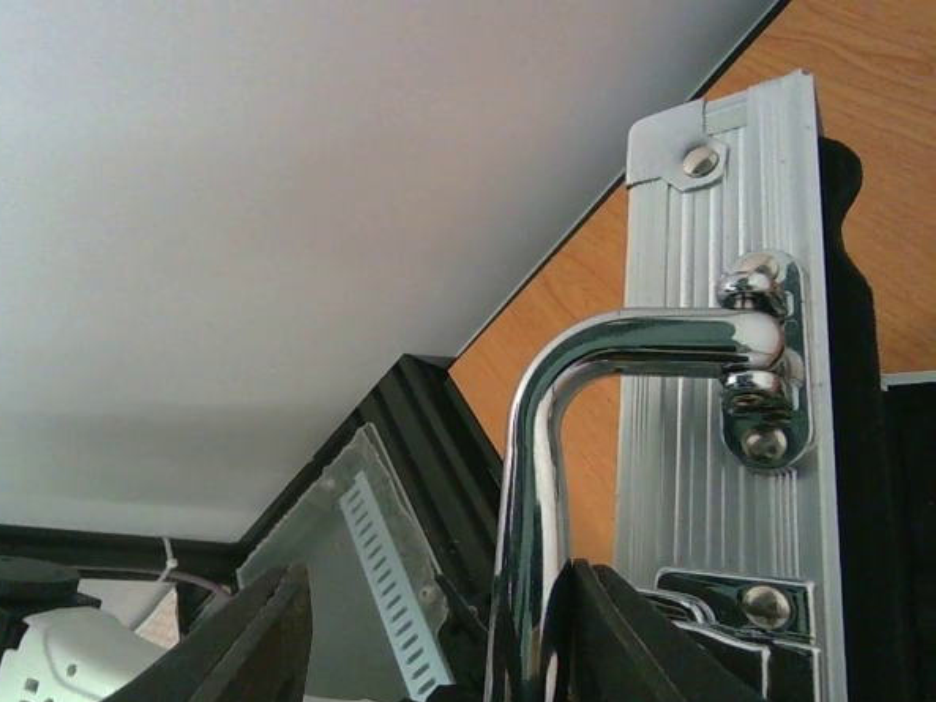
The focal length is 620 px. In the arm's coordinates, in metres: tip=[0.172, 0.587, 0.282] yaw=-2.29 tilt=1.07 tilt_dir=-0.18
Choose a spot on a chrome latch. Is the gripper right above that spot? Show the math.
Chrome latch: pixel (766, 403)
Spot straight below the gripper: (843, 629)
Offset right in the image ≈ 0.046 m, after correcting for the viewing angle (in raw pixels, the point is left of the landing spot)
Offset up in the image ≈ 0.027 m
Image right, in the arm's axes = (cos(yaw), sin(yaw)) = (cos(-2.29), sin(-2.29)) = (-0.659, -0.752)
Image up, in the arm's axes = (-sin(yaw), cos(yaw)) = (0.752, -0.659)
Move = offset right × image right + offset up × image up = 0.046 × (-0.659, -0.752) + 0.027 × (0.752, -0.659) = (-0.010, -0.052) m
New position = tip + move = (0.172, 0.587) + (-0.010, -0.052) = (0.162, 0.535) m
Distance to move = √((-0.010)² + (-0.052)²) = 0.053 m
Lined up (within 0.02 m)? 0.053 ≥ 0.02, so no
